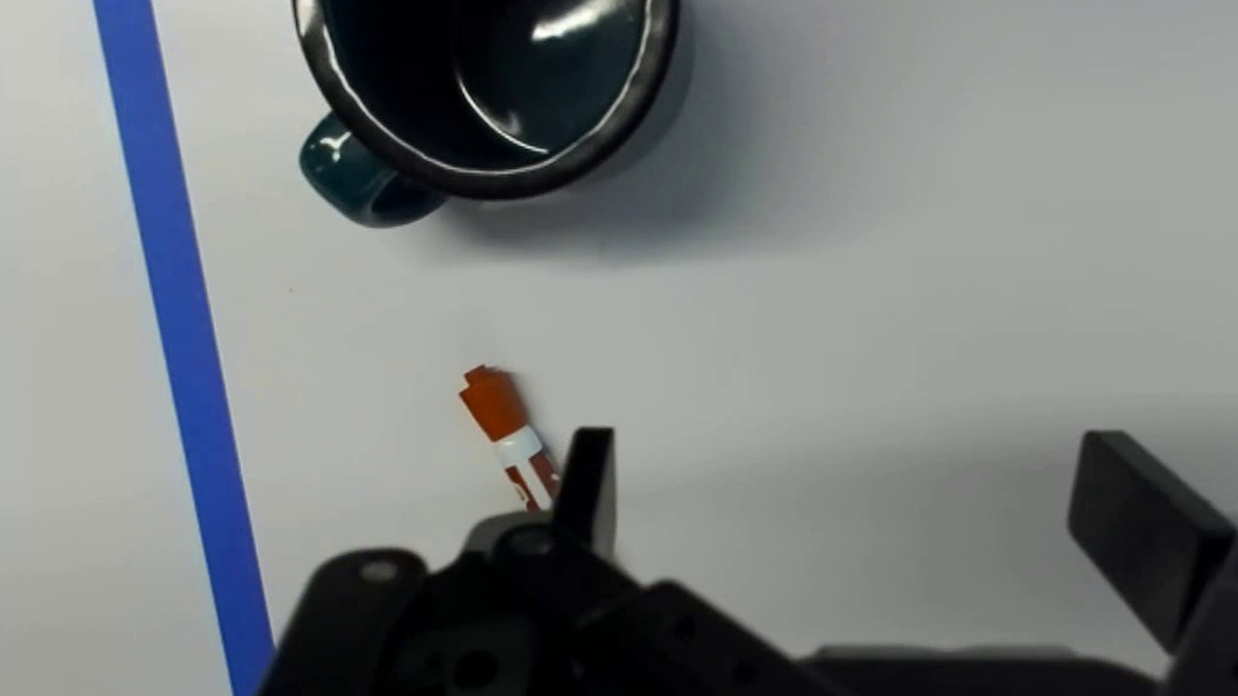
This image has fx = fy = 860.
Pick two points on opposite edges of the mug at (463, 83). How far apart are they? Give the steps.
Physical size ~ 9.0 cm
Opposite edges: (317, 83), (662, 83)
Size in pixels = 662 - 317 = 345 px
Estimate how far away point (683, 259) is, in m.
0.318
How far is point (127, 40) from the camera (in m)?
0.324
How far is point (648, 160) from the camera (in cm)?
31.2
